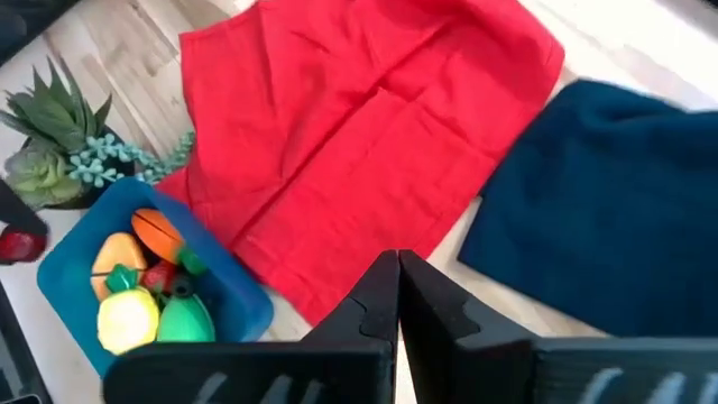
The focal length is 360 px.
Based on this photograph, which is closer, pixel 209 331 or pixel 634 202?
pixel 634 202

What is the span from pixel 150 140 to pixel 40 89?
0.355 ft

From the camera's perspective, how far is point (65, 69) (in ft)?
1.516

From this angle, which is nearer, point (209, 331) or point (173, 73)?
point (209, 331)

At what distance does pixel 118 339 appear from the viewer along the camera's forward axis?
0.296 m

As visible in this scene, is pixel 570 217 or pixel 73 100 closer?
pixel 570 217

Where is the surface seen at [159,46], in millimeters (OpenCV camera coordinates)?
(-252, -190, 441)

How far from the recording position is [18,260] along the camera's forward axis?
0.666ft

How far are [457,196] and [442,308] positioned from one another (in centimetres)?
27.2

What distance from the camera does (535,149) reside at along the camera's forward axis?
316 mm

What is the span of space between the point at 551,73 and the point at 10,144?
62.2cm

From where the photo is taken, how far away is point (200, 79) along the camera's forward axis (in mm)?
414

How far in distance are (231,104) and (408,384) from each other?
332mm

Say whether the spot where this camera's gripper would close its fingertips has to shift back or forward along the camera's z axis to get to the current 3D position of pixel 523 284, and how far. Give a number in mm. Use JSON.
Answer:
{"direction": "forward", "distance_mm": 196}

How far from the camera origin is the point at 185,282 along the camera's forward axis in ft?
1.074

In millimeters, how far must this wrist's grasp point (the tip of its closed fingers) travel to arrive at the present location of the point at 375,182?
241

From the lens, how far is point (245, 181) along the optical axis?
1.220 ft

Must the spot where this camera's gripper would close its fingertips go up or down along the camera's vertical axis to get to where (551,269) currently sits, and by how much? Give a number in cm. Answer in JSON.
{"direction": "down", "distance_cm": 3.8}

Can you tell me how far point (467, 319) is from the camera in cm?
6.4

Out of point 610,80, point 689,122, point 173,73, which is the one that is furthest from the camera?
point 173,73

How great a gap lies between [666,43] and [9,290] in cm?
71.6

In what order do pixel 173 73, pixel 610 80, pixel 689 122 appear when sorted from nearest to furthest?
pixel 689 122
pixel 610 80
pixel 173 73

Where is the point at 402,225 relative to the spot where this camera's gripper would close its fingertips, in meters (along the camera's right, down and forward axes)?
(0.022, 0.002, 0.226)

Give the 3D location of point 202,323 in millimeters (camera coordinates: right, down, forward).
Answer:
(-145, 107, 321)

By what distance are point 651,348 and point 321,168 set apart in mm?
329

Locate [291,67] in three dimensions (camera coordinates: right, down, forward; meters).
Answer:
(-0.081, -0.146, 0.393)

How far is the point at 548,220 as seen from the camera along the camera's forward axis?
308 millimetres
